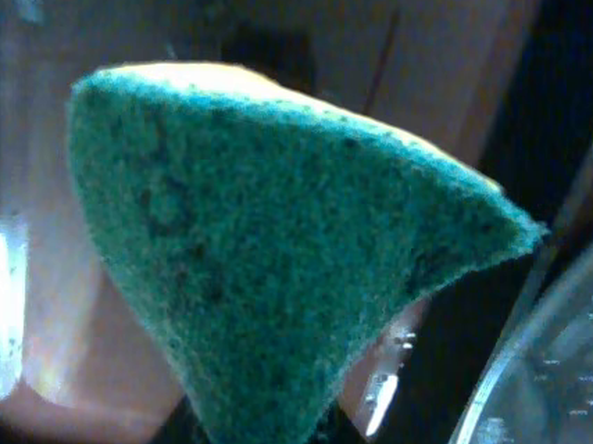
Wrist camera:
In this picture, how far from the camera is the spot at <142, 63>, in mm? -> 145
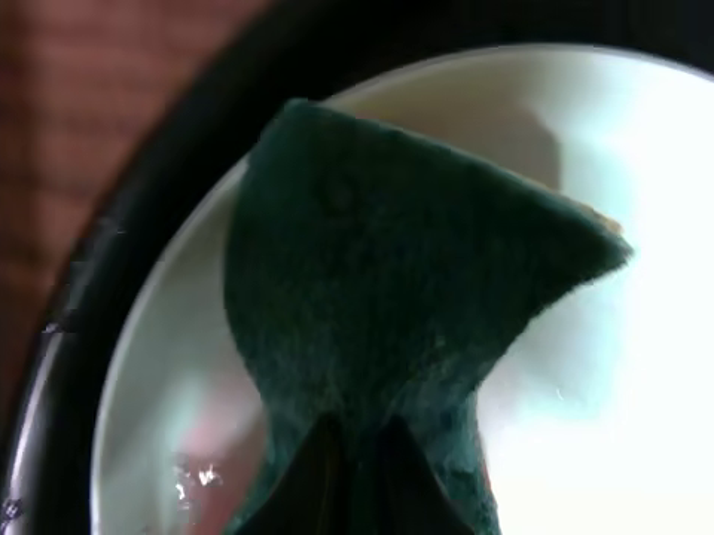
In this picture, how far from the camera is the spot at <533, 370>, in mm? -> 125
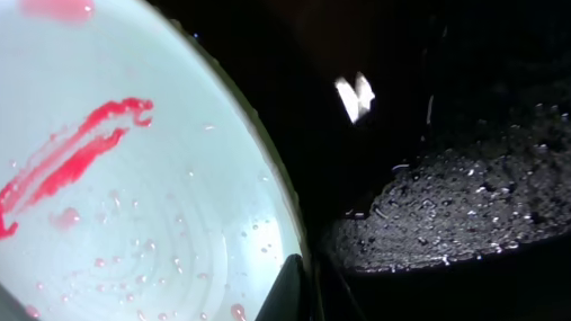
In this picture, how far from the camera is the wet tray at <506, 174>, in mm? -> 82
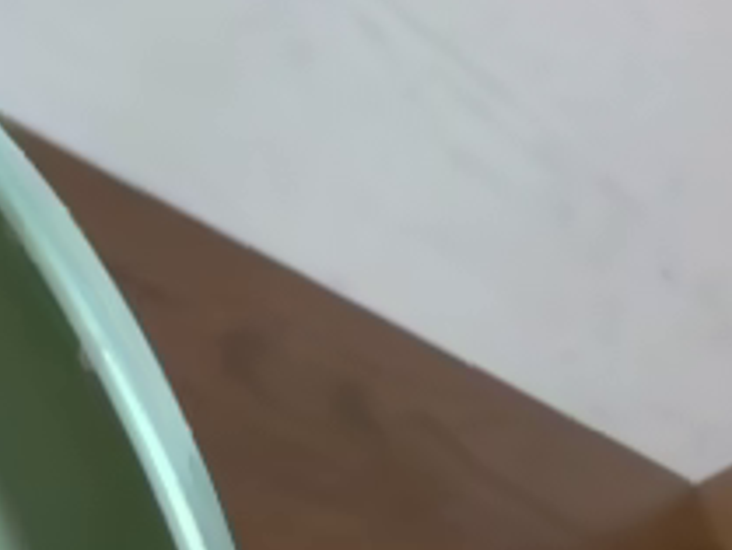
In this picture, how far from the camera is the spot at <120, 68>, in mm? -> 503
